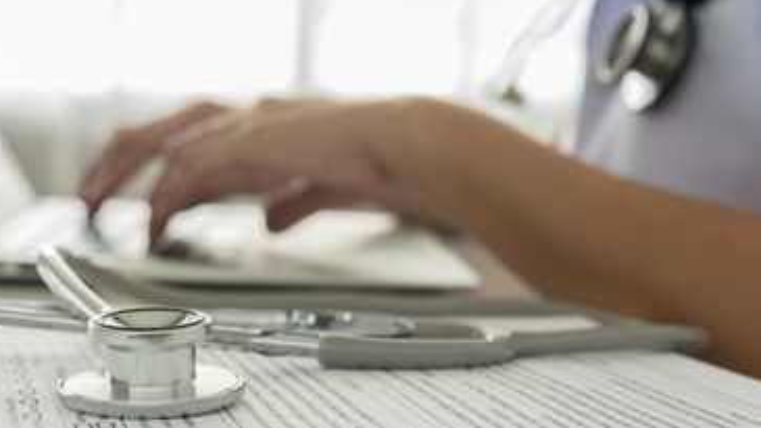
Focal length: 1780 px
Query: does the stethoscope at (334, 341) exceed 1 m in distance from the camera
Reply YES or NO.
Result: NO
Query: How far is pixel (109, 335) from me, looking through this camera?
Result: From where the picture was taken, pixel (109, 335) is about 0.452 m away.
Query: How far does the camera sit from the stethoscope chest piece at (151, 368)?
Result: The z-distance from the camera to the stethoscope chest piece at (151, 368) is 0.455 m.
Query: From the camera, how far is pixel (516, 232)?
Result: Pixel (516, 232) lies at roughly 0.667 m from the camera.
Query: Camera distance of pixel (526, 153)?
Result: Measured from the camera, pixel (526, 153) is 0.667 m away.
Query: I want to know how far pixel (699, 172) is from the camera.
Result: The z-distance from the camera to pixel (699, 172) is 0.707 m.
